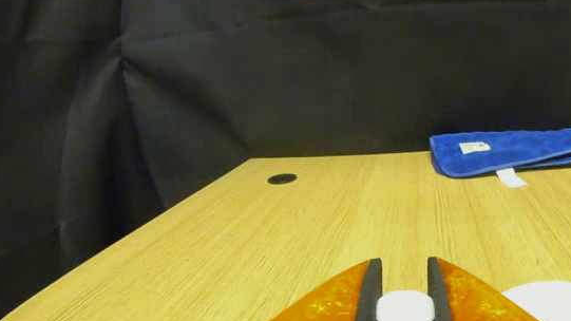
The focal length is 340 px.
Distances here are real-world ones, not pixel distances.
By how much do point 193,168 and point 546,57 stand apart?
2.714 ft

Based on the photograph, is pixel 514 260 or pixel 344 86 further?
pixel 344 86

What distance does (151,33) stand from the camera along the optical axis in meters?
0.69

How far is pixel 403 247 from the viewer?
36.6 cm

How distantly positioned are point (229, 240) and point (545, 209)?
0.43m

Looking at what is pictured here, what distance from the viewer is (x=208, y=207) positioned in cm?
57.1

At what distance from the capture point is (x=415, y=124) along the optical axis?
644mm

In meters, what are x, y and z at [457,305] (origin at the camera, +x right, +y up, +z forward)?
(0.056, -0.062, 0.100)

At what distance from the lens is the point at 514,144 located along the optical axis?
1.688 feet

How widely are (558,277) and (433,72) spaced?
19.05 inches

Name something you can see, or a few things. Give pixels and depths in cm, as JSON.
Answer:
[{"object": "white ceramic teacup lid", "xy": [405, 312], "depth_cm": 10.4}]

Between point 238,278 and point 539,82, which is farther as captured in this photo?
point 539,82

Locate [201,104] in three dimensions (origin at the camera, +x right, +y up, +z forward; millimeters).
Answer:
(-201, 138, 757)

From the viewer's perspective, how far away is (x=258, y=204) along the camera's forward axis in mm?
559

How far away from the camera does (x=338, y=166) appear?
677 millimetres

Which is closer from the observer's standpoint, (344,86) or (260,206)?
(260,206)

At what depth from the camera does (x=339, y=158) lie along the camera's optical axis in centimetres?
71.7

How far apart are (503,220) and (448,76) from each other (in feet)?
1.16
